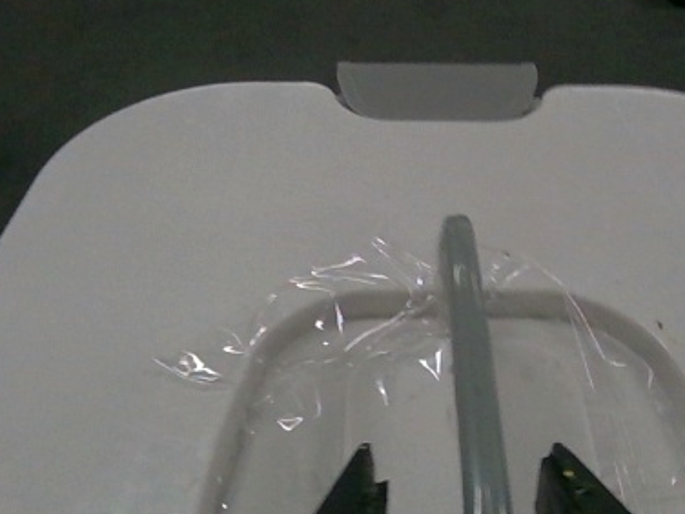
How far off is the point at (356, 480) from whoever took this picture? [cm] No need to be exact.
9 cm
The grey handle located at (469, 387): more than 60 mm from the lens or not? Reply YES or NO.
YES
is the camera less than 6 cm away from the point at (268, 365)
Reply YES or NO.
NO
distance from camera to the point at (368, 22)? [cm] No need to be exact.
67 cm
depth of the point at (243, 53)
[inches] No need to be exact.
25 in
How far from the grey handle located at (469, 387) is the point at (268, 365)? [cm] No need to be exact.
4 cm
